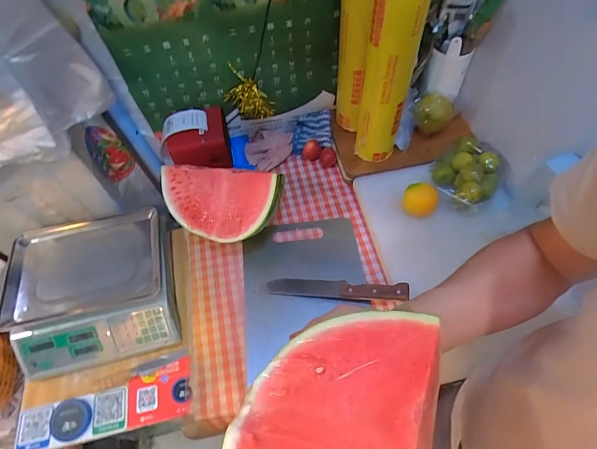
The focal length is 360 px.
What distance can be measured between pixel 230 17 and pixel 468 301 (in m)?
0.60

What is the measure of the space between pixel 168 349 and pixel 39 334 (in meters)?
0.26

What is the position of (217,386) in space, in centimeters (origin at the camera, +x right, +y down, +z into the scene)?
(-13.7, 27.3, 61.4)

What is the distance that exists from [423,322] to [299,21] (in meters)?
0.61

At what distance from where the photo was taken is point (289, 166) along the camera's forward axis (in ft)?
2.86

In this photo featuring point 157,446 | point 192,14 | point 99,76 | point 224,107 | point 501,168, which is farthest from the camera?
point 157,446

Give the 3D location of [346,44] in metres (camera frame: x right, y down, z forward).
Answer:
(0.109, -0.405, 0.824)

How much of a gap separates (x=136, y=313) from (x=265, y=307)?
0.974 feet

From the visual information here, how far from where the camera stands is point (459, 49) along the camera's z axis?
758mm

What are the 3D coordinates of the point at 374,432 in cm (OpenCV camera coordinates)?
(5.4, 14.9, 26.1)

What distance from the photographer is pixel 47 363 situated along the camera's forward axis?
77.1 cm

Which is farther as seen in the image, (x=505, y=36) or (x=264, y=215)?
(x=505, y=36)

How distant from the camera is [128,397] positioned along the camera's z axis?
30.17 inches

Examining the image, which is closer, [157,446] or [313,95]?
[313,95]

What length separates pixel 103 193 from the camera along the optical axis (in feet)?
2.86

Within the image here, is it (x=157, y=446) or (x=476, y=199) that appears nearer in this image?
(x=476, y=199)

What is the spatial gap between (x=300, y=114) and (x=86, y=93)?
45.9 centimetres

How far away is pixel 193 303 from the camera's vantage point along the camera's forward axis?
70.1 centimetres

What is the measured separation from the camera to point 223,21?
66.3 centimetres

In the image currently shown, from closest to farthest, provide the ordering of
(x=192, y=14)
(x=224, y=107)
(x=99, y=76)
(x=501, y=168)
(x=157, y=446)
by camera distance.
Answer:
(x=99, y=76)
(x=192, y=14)
(x=501, y=168)
(x=224, y=107)
(x=157, y=446)

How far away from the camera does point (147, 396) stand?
77.0 centimetres

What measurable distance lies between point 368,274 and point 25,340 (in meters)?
0.72

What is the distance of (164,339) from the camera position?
79.3 cm
